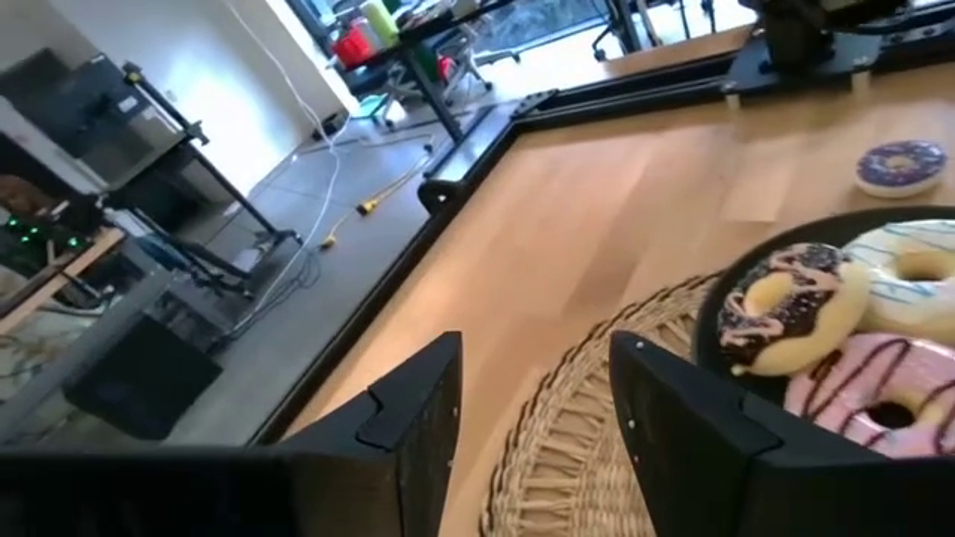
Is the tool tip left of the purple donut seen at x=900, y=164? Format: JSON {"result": true}
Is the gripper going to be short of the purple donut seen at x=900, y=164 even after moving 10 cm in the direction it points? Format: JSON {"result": true}
